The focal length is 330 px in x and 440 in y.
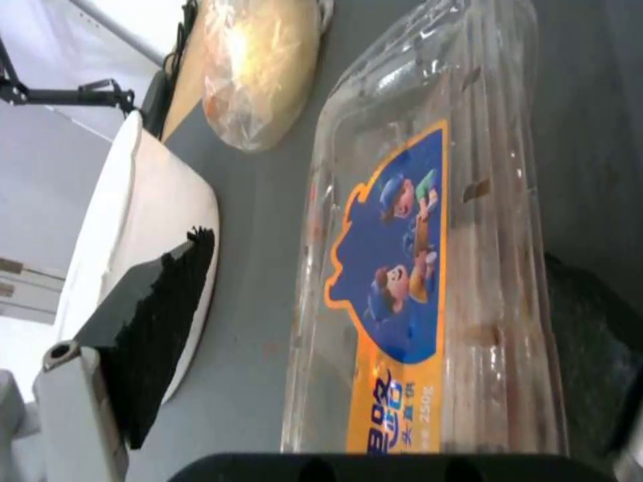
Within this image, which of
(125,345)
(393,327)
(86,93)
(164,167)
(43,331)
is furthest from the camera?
(43,331)

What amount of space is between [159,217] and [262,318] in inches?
4.46

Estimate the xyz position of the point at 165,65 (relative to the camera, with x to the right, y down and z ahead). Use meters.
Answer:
(-0.354, -0.295, 0.725)

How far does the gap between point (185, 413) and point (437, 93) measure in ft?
0.887

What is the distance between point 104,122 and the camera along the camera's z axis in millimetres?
1043

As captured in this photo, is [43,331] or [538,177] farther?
[43,331]

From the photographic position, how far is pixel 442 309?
0.099m

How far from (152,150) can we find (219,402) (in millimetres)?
174

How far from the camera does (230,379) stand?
239 mm

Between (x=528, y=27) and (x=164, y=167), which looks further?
(x=164, y=167)

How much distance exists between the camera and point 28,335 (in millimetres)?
785

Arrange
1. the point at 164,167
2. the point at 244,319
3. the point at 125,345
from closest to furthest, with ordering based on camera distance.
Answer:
1. the point at 125,345
2. the point at 244,319
3. the point at 164,167

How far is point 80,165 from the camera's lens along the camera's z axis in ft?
3.296

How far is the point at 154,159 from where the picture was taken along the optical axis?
283 mm

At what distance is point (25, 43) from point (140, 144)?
817 millimetres

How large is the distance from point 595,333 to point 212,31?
0.256m

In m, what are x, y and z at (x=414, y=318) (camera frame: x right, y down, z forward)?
(0.030, 0.019, 0.104)

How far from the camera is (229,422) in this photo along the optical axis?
0.225 meters

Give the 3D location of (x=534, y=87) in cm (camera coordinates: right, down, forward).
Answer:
(8.6, -4.6, 13.0)

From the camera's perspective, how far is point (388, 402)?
0.103 metres

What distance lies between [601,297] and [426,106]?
2.92 inches

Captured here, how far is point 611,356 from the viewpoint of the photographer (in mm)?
73

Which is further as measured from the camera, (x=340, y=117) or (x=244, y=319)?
(x=244, y=319)
